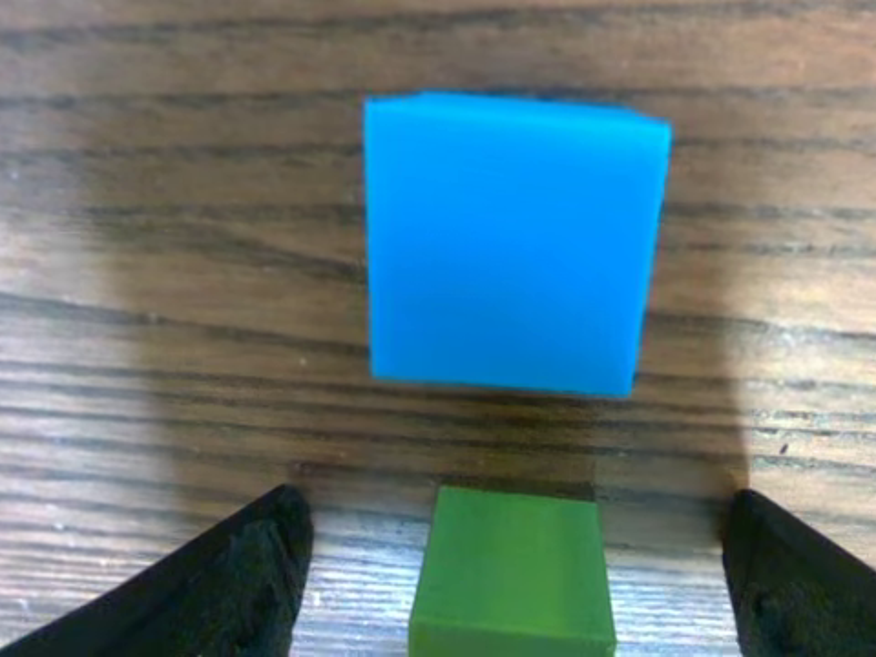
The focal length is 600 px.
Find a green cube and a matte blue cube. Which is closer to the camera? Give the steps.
Green cube: at (511, 601), depth ≈ 7.7 cm
Matte blue cube: at (515, 183), depth ≈ 5.3 cm
Comparison: 5.3 < 7.7
Closer: matte blue cube
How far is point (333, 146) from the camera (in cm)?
7.6
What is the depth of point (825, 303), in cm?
8.3
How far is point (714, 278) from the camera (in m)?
0.082
